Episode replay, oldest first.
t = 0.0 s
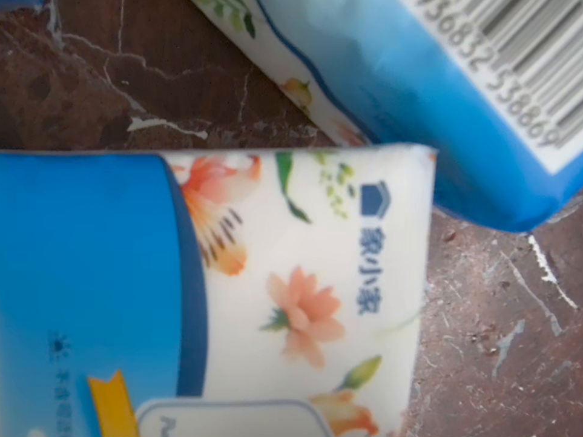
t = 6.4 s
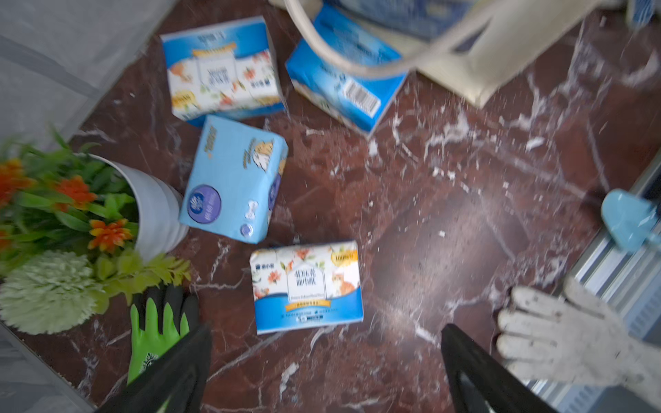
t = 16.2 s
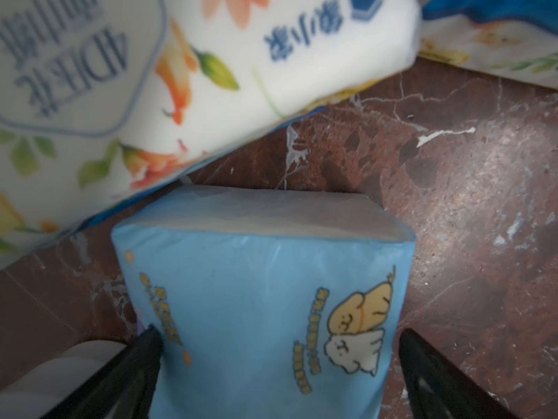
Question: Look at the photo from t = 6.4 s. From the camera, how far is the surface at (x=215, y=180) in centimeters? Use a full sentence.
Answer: The z-distance from the camera to the surface at (x=215, y=180) is 29 cm.

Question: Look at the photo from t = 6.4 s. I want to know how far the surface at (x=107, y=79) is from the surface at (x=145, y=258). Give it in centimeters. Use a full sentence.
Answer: The distance from the surface at (x=107, y=79) to the surface at (x=145, y=258) is 29 cm.

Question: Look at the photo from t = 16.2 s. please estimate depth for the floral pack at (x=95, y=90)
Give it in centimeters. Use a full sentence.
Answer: The depth at the floral pack at (x=95, y=90) is 5 cm.

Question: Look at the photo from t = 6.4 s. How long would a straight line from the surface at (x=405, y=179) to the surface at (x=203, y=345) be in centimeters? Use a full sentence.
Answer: A straight line from the surface at (x=405, y=179) to the surface at (x=203, y=345) would be 32 cm long.

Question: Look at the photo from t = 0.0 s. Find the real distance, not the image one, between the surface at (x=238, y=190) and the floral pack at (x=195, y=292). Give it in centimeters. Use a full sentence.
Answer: distance from the surface at (x=238, y=190) to the floral pack at (x=195, y=292) is roughly 2 cm

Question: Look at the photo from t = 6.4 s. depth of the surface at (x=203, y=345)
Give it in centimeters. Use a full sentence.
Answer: The surface at (x=203, y=345) lies at roughly 9 cm from the camera.

